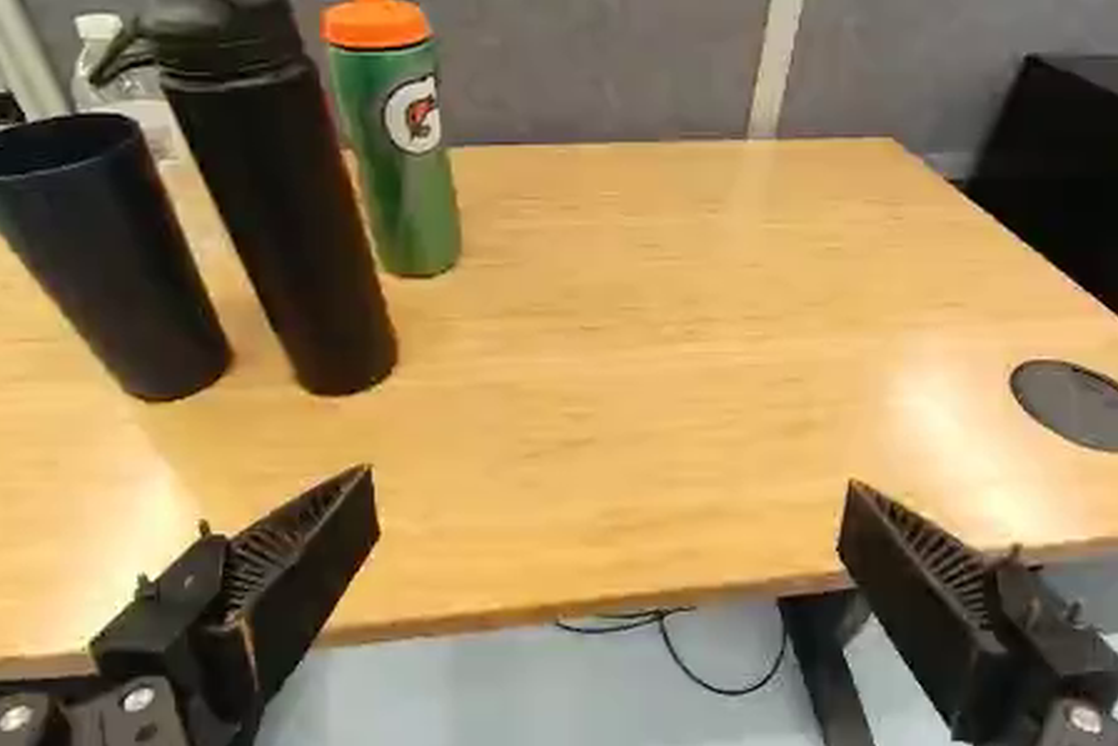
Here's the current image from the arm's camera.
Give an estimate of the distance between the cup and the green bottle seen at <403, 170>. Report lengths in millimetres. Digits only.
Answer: 198
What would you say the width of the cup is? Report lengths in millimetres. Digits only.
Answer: 85
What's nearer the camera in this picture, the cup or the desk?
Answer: cup
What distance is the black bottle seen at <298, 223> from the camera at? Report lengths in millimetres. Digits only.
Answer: 332
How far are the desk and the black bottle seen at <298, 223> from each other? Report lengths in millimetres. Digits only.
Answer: 263
